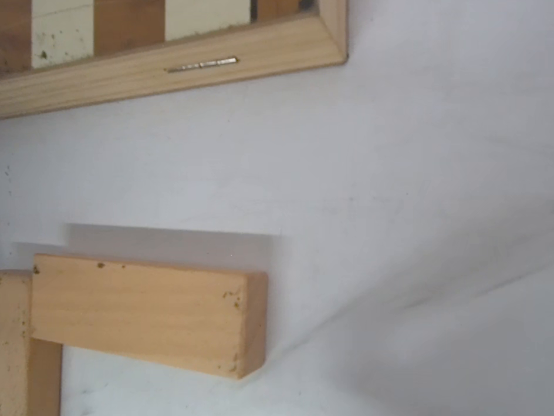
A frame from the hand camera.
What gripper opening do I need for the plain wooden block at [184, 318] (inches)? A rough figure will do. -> about 1 in
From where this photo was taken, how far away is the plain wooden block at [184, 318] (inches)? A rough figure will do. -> about 5 in
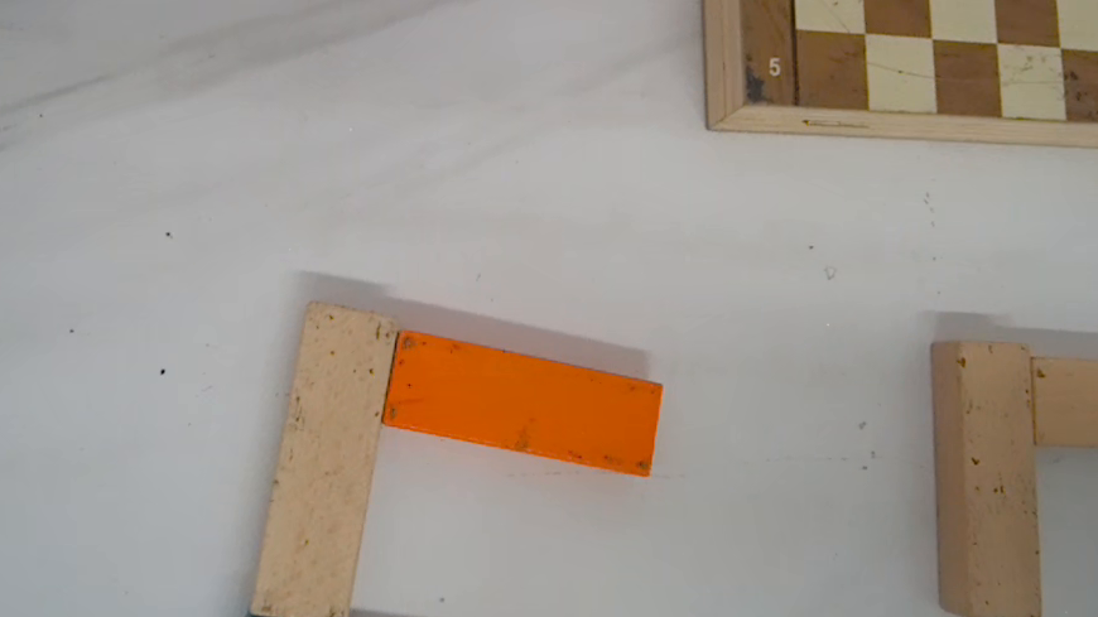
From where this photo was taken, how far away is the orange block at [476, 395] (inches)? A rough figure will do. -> about 11 in
